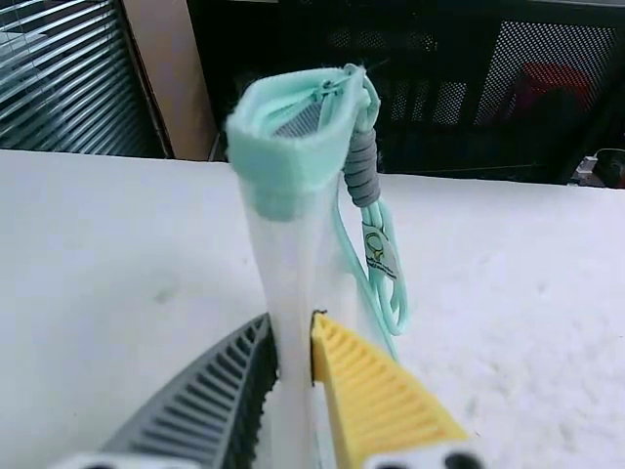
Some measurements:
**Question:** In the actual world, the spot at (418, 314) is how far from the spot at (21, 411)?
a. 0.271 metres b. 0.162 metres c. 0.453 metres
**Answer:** a. 0.271 metres

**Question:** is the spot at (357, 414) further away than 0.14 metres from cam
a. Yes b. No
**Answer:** b. No

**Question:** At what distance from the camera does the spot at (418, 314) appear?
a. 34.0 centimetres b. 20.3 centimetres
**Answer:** a. 34.0 centimetres

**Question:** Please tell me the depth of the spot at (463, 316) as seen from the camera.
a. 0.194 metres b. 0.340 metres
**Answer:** b. 0.340 metres

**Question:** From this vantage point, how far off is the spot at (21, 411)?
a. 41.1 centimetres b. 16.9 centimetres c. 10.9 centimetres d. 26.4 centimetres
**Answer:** d. 26.4 centimetres

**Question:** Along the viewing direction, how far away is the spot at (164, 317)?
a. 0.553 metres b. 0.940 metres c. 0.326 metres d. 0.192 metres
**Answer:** c. 0.326 metres

